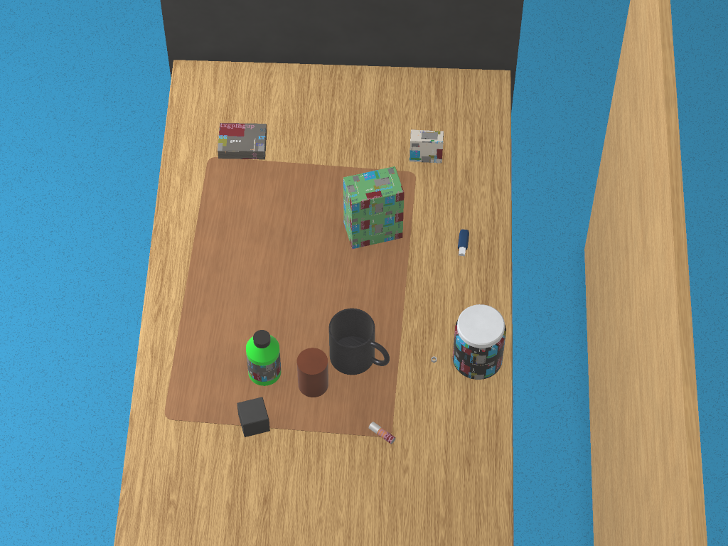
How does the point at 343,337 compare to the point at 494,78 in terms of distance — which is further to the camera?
the point at 494,78

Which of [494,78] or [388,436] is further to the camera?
[494,78]

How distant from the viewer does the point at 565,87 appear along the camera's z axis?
4.48 meters

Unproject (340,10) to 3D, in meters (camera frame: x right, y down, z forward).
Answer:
(-0.046, -0.505, 3.528)

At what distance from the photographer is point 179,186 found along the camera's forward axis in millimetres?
3504

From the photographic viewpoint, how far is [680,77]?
449.4cm

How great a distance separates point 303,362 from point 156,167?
1.28 m

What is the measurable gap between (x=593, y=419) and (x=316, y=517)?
962 mm

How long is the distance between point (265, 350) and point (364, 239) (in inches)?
13.45

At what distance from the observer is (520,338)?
4090mm

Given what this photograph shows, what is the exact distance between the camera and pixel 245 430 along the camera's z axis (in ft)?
10.46

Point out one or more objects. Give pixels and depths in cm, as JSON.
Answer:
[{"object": "box", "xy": [426, 146], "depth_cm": 349.0}]

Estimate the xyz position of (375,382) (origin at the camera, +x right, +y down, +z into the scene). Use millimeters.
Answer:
(21, 196, 3269)

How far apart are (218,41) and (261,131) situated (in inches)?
8.65

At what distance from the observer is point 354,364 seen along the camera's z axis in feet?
10.65

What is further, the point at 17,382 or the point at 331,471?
the point at 17,382

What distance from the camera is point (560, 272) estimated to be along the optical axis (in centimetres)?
418.5

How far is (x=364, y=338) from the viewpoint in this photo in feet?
10.85
